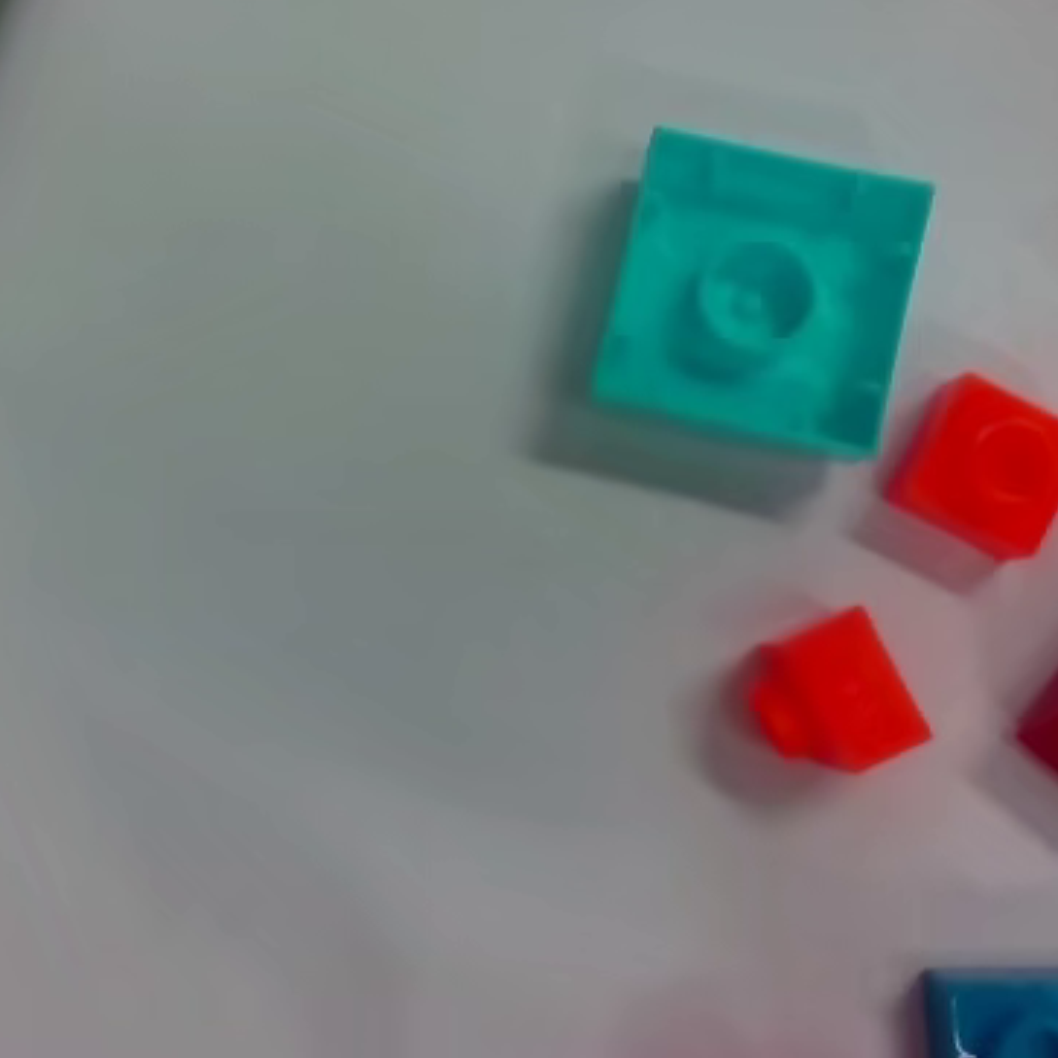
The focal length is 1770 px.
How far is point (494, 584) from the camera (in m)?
0.207
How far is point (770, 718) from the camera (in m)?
0.196
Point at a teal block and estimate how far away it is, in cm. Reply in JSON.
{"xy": [770, 260], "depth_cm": 20.3}
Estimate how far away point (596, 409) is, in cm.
20.9
